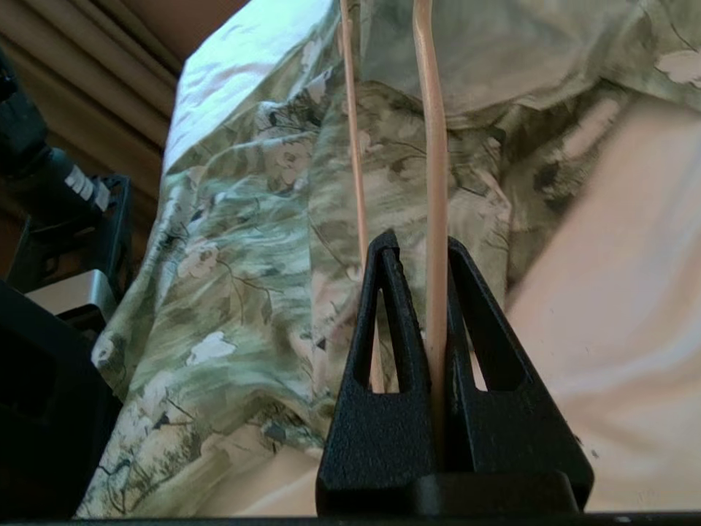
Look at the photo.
closer to camera: point (354, 209) or point (557, 292)? -> point (557, 292)
From where this photo was taken, how far away is point (220, 495)? (in millimetres) Just the number. -> 308
When you look at this picture and think about how far things are from the camera, which would you say is nearer, point (676, 60) or point (347, 220)? -> point (676, 60)
distance from camera to point (163, 28)? (in millimetres) Just the number. -> 1375
Where along the depth axis is point (113, 343), counting from the camera? (in millimetres) Just the number. -> 425
Find the distance between point (163, 28) and point (113, 343). (in millimetres) Just the number. -> 1243
Point (220, 495) is how far from point (676, 60)? (in millimetres) Just the number. -> 386
